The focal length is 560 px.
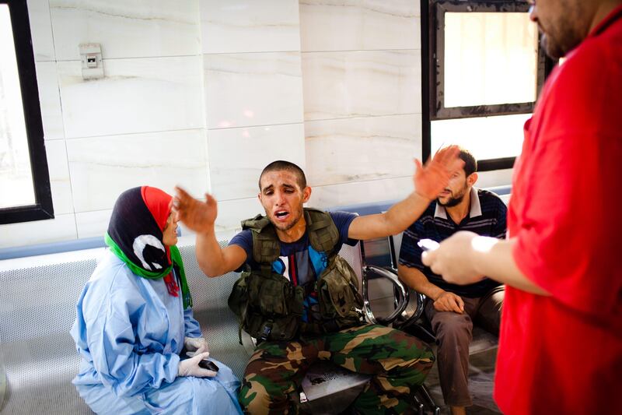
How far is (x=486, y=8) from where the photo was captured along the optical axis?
4.55 meters

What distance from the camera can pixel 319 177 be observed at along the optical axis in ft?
13.9

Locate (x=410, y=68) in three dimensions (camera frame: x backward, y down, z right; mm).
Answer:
(-4383, -1085, 779)

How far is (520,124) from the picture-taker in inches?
196

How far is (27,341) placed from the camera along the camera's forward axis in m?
2.97

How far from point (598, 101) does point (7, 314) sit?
294 cm

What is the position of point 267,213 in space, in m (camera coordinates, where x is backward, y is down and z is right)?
(-3.07, 0.03, -0.24)

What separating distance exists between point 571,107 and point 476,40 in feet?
12.6

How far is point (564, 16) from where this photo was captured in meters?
1.20

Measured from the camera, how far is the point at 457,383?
298 cm

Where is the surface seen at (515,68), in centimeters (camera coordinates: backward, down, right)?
(-484, -119, 177)

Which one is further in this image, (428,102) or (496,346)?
(428,102)

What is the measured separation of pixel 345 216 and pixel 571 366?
6.44 feet

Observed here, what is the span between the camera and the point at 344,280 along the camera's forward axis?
9.98ft

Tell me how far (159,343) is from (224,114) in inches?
65.0

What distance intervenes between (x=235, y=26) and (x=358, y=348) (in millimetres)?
2154

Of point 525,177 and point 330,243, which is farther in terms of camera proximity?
point 330,243

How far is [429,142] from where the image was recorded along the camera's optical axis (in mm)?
4602

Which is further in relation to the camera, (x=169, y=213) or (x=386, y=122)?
(x=386, y=122)

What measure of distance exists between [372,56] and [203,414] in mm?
2870

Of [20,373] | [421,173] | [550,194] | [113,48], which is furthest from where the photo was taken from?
[113,48]

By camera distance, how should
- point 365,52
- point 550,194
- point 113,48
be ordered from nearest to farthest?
point 550,194 → point 113,48 → point 365,52

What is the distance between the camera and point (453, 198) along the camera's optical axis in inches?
132
